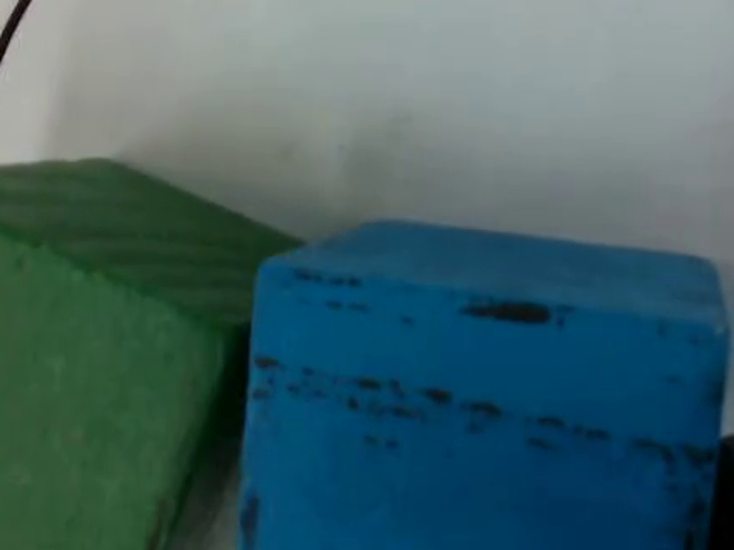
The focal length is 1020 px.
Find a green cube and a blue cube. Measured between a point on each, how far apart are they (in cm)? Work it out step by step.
Green cube: at (46, 350), depth ~ 12.2 cm
Blue cube: at (485, 409), depth ~ 10.4 cm
Offset in the image plane ~ 5.0 cm
Depth offset = 12.2 - 10.4 = 1.8 cm
Straight-line distance = sqrt(offset in the image plane**2 + depth offset**2) = sqrt(5.0**2 + 1.8**2) = 5.3 cm
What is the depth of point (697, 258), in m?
0.144
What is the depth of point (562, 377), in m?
0.102
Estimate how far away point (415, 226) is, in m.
0.153
